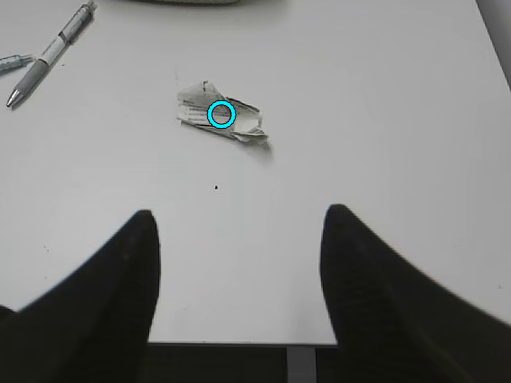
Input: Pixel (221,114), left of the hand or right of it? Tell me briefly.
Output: Left!
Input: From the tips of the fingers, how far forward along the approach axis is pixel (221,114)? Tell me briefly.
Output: 0.264 meters more.
